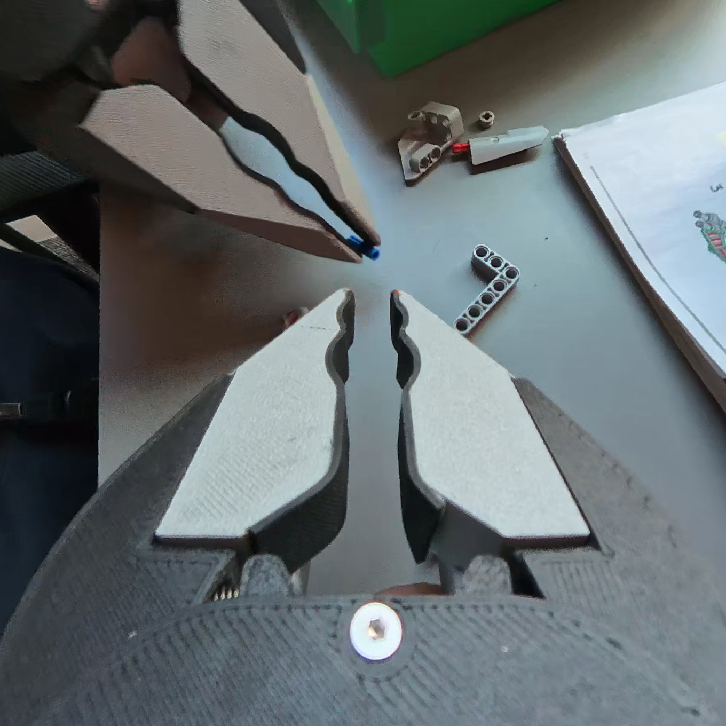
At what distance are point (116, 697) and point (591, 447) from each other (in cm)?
7.7

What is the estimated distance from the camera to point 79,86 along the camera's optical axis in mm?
130

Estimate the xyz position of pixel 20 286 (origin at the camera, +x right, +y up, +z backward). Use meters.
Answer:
(-0.199, 0.046, -0.254)

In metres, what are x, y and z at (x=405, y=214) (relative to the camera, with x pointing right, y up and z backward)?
(0.021, 0.073, -0.203)

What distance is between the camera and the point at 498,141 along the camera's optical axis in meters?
0.199

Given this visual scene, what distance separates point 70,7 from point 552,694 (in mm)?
188

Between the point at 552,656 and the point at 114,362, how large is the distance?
0.203m

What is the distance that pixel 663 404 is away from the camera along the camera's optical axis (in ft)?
0.539

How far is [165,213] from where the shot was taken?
221mm

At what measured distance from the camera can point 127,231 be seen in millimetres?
220

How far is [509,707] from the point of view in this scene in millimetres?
46

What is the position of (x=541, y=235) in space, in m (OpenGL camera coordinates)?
(0.082, 0.059, -0.191)

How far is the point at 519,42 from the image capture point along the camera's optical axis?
0.226 metres

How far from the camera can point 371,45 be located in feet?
0.662

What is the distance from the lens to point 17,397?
0.222m
